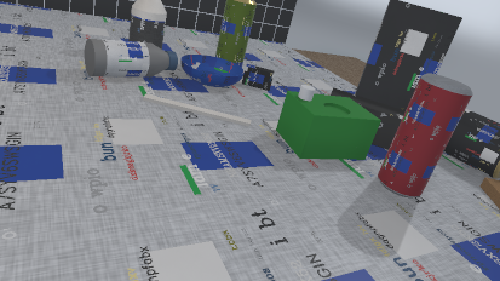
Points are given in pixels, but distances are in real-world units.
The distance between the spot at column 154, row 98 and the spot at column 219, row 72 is 193 mm.
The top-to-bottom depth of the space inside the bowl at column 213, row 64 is 23 mm.
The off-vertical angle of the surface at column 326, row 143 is 0 deg.
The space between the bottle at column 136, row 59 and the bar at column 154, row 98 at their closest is 55 mm.
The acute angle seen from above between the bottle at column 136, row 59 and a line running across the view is 36 deg.
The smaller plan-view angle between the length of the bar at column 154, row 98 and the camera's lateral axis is 5 deg.
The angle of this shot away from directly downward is 64 deg.
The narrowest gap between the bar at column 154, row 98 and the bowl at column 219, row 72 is 85 mm.
